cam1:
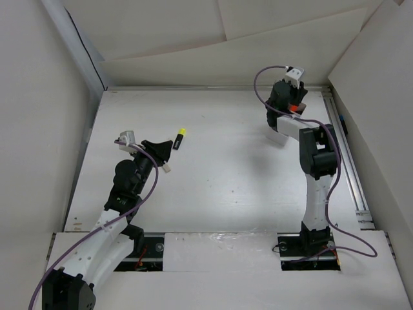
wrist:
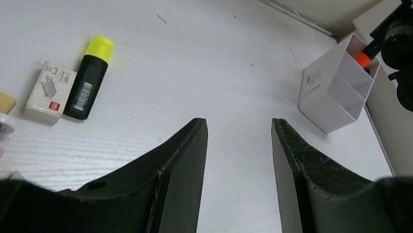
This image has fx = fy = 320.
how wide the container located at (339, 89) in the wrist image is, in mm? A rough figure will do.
156
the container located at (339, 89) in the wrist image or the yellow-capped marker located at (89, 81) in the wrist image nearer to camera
yellow-capped marker
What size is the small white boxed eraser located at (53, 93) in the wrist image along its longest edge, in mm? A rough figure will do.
58
